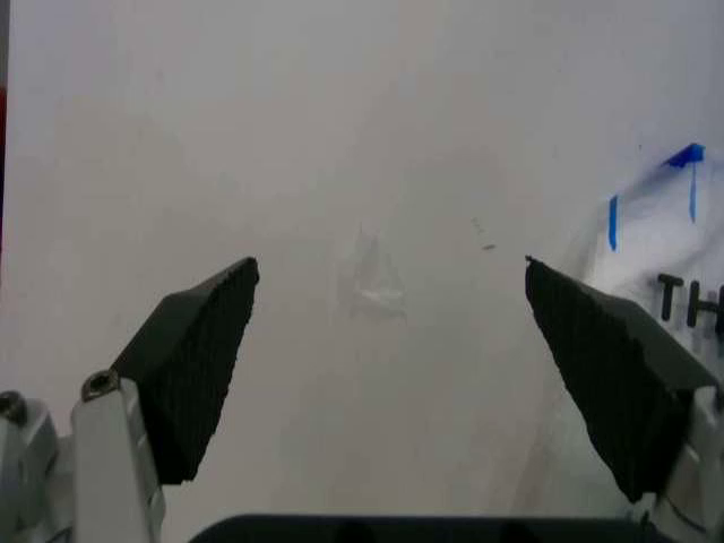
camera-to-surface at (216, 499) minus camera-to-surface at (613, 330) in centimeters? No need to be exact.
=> 35
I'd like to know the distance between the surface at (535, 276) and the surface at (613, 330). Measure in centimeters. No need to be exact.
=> 3
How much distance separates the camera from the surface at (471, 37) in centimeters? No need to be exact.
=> 34
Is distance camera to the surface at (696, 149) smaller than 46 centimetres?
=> Yes.
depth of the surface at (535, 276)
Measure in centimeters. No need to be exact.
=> 12
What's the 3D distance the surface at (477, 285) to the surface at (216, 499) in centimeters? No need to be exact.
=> 36
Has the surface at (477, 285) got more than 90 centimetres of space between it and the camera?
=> No.
